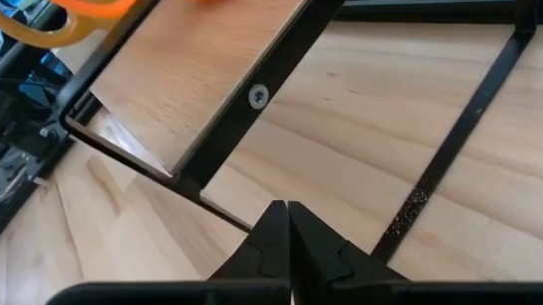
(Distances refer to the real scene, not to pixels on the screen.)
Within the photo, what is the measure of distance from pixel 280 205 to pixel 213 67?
0.051 meters

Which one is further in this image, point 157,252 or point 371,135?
point 157,252

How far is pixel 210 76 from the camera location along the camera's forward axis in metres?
0.107

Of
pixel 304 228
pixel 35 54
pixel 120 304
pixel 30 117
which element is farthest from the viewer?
pixel 35 54

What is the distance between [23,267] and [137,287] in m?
0.576

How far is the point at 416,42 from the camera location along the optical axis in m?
0.274

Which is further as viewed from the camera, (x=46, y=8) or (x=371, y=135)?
(x=46, y=8)

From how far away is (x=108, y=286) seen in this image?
0.115 feet

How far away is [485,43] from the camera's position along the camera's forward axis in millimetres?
237

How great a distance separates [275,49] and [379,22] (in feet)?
0.847

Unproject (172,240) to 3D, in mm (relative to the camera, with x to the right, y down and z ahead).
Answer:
(-96, 85, 309)

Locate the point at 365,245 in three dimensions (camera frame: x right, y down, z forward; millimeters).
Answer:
(60, 59, 205)

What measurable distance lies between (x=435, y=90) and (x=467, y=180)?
0.077 m

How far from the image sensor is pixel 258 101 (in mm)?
98

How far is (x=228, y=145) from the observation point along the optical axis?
0.097 meters

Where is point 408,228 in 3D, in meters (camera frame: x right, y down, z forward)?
(0.083, 0.046, 0.197)

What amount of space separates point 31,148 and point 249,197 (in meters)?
0.537

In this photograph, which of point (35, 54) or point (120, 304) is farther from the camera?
point (35, 54)

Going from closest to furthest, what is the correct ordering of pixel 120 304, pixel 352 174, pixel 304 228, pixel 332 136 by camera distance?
pixel 120 304 < pixel 304 228 < pixel 352 174 < pixel 332 136

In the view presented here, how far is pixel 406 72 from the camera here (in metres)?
0.262

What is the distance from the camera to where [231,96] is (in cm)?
9.6

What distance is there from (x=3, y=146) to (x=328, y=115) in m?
0.606

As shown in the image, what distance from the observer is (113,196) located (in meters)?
0.420
